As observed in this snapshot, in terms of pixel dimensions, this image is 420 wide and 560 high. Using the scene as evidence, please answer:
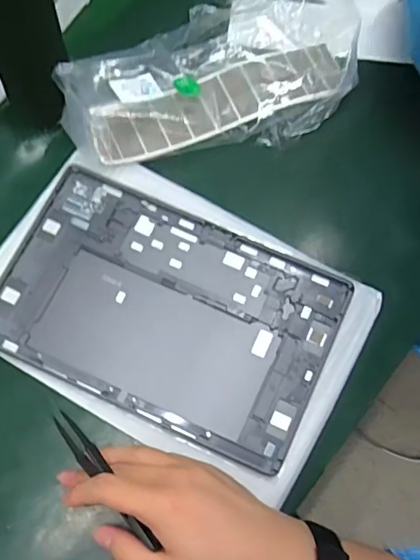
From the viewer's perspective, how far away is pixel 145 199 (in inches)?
17.24

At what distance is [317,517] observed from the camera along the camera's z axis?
981 millimetres

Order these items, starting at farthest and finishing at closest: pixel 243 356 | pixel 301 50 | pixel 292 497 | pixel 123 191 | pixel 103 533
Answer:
1. pixel 301 50
2. pixel 123 191
3. pixel 243 356
4. pixel 292 497
5. pixel 103 533

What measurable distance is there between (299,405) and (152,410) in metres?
0.111

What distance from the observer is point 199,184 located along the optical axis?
0.471 m

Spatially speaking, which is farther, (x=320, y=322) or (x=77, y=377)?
(x=320, y=322)

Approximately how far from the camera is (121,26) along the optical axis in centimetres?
52.9

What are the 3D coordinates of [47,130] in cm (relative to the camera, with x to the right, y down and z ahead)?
(-14.1, -12.2, 46.2)

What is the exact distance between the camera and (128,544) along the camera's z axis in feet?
0.946

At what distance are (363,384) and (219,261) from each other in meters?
0.149

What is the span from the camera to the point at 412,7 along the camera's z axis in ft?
1.521

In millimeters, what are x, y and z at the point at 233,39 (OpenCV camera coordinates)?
(19, -208, 510)

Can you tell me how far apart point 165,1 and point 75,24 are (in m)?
0.088

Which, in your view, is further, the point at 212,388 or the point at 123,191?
the point at 123,191

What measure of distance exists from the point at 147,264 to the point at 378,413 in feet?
2.856

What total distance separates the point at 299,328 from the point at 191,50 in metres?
0.268

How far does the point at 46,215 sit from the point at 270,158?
0.201m

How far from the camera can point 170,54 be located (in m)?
0.481

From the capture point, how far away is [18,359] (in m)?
0.372

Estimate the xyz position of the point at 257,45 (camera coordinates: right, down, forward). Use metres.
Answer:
(0.040, -0.200, 0.505)

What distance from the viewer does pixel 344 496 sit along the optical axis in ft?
3.285

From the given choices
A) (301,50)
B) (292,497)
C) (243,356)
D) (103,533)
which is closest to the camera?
(103,533)

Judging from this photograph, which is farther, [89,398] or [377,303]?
[377,303]
